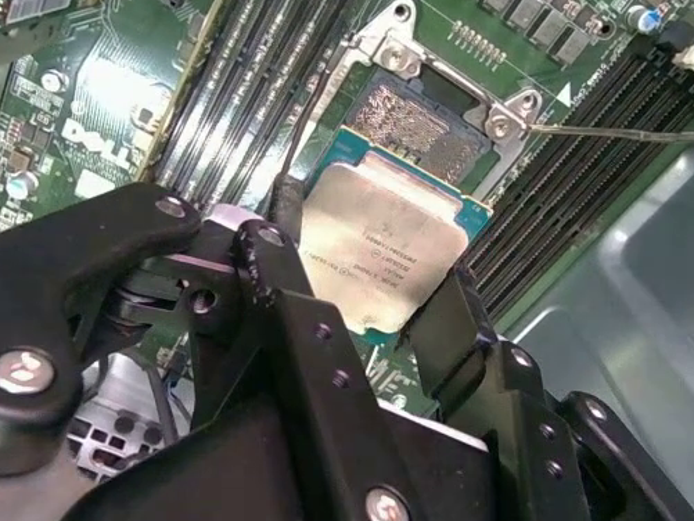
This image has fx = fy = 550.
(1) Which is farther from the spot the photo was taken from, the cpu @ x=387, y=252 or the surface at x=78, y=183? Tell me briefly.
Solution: The surface at x=78, y=183, I'd say.
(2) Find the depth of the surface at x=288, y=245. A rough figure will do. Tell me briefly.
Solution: Roughly 113 mm from the viewpoint.
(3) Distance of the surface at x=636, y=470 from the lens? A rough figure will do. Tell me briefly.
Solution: That's 99 mm.
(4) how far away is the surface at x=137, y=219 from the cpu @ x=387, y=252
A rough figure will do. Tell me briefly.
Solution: ~67 mm
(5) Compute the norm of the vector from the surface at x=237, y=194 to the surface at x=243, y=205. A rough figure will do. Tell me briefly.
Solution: 5 mm or so.
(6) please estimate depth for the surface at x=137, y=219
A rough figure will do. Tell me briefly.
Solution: About 95 mm.
